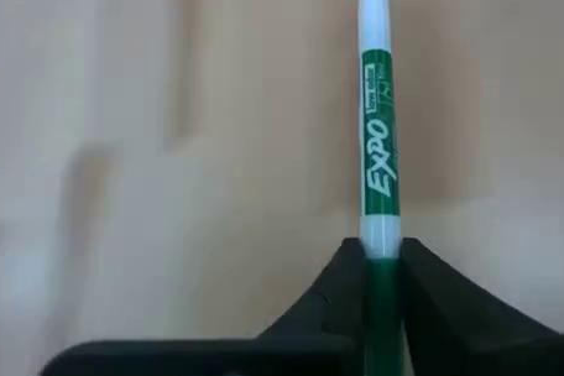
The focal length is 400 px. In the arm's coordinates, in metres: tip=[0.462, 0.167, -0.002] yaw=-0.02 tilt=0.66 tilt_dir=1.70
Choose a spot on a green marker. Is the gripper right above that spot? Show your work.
Green marker: at (381, 223)
Going straight down, the gripper lands at: (382, 253)
Error right in the picture ≈ 0.000 m
Error up in the picture ≈ 0.005 m
Picture right, in the arm's axes = (cos(yaw), sin(yaw)) = (cos(-0.02), sin(-0.02)) = (1.000, -0.020)
Picture up, in the arm's axes = (-sin(yaw), cos(yaw)) = (0.020, 1.000)
Move = error right × picture right + error up × picture up = 0.000 × (1.000, -0.020) + 0.005 × (0.020, 1.000) = (0.000, 0.005) m
New position = tip + move = (0.462, 0.167) + (0.000, 0.005) = (0.462, 0.172) m
Distance to move = √(0.000² + 0.005²) = 0.005 m
Lined up (within 0.02 m)? 0.005 < 0.02, so yes
